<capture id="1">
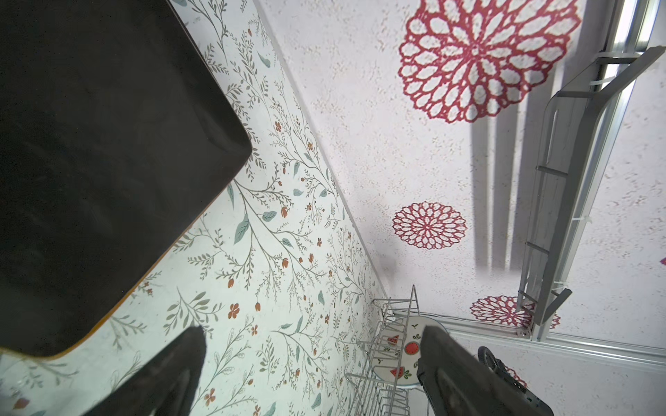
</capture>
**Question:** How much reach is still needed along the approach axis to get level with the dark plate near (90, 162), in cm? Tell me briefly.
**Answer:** Estimated 8.0 cm.

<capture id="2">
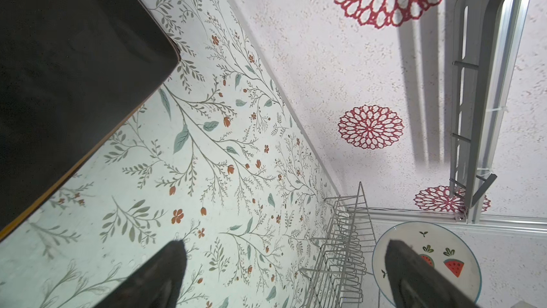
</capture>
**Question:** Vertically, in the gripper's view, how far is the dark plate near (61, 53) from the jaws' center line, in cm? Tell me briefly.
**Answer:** Target offset 6.2 cm up.

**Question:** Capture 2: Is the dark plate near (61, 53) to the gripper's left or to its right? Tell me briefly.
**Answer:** Left for the dark plate near (61, 53).

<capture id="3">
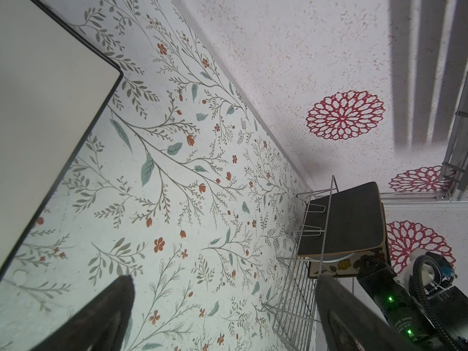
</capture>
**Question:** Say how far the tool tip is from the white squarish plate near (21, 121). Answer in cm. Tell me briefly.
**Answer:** Looks like 19.4 cm.

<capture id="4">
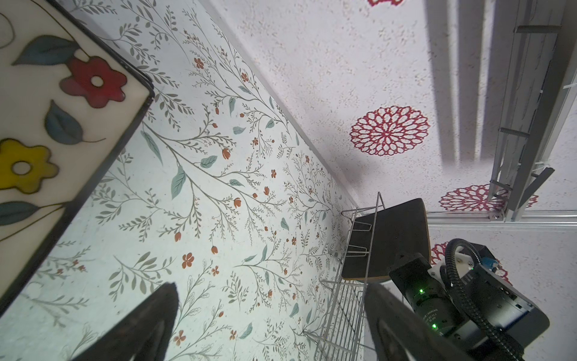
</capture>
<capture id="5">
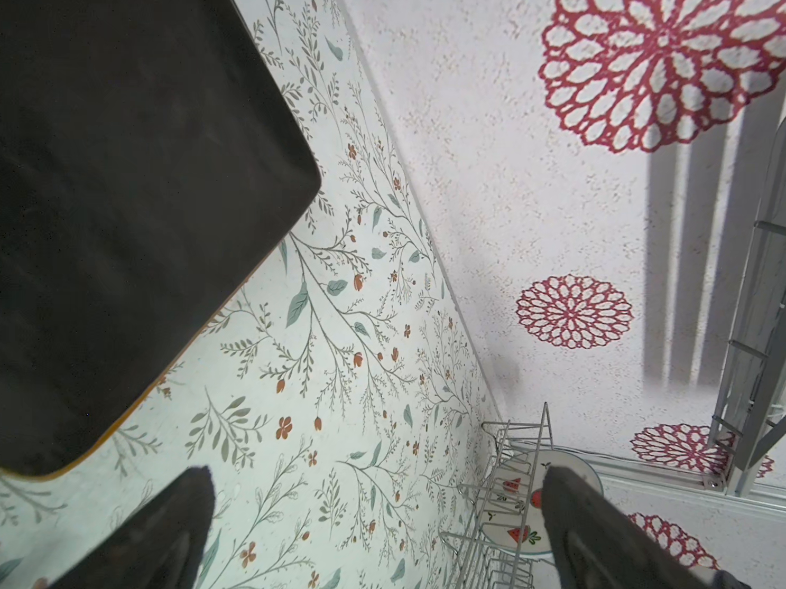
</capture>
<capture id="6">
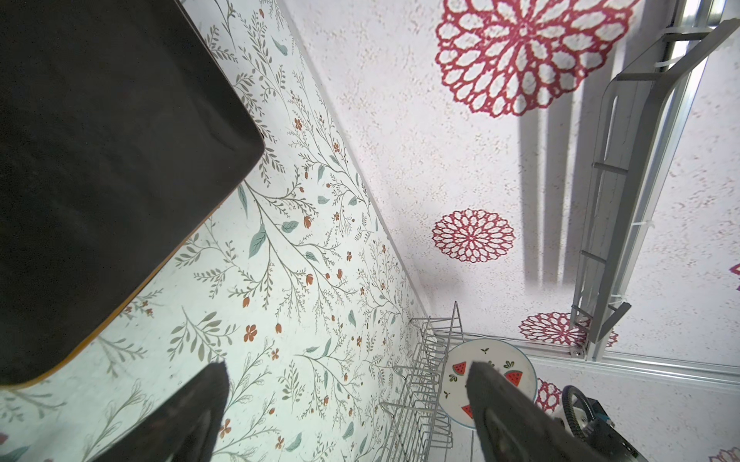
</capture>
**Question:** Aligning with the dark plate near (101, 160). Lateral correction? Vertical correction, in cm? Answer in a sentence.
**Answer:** Translate 13.8 cm left and 5.5 cm up.

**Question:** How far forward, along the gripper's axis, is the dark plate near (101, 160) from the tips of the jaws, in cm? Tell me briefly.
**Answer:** 8.8 cm.

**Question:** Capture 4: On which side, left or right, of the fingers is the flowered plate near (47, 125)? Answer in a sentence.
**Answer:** I'd say left.

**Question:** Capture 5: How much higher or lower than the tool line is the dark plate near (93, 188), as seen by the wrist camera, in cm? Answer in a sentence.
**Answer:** Moving 5.6 cm up aligns it.

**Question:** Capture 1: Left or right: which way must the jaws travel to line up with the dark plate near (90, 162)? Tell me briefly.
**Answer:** Left, as far as I can tell.

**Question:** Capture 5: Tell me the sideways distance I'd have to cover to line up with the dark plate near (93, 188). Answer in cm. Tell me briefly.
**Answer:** 11.4 cm left, roughly.

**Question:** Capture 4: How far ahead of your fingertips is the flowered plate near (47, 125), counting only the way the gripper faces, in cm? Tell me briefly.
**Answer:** 8.9 cm in the pointing direction.

